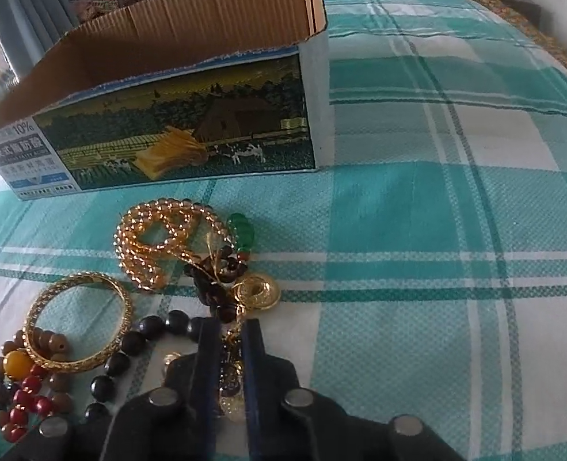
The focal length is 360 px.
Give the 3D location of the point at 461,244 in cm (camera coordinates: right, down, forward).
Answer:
(9.8, 0.7, 17.6)

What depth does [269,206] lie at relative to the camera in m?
0.213

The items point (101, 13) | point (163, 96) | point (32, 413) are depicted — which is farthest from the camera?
point (101, 13)

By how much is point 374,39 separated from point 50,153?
362 mm

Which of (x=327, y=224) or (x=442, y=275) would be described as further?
(x=327, y=224)

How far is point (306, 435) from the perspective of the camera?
0.066 m

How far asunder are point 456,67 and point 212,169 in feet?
0.891

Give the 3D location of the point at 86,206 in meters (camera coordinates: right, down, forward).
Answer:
(-0.149, -0.019, 0.239)

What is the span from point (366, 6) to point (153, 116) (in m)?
0.455

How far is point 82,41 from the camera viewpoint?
32.3 cm

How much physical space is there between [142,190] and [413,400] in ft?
0.716

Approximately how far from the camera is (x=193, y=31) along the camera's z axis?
33.0cm

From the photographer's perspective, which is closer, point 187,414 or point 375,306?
point 187,414

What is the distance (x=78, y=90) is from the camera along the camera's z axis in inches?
13.71

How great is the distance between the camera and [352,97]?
28.1 centimetres

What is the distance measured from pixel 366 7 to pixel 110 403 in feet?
1.932

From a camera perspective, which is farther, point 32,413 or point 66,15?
point 66,15

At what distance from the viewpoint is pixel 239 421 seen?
0.431 ft

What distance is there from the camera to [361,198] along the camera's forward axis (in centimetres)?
20.6

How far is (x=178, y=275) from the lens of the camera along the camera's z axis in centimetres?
18.7

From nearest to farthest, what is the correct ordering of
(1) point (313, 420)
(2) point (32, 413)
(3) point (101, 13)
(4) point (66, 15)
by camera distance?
(1) point (313, 420) → (2) point (32, 413) → (4) point (66, 15) → (3) point (101, 13)

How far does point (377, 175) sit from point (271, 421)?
0.177 m

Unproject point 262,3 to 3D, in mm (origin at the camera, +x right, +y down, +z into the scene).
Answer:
(-13, -229, 305)
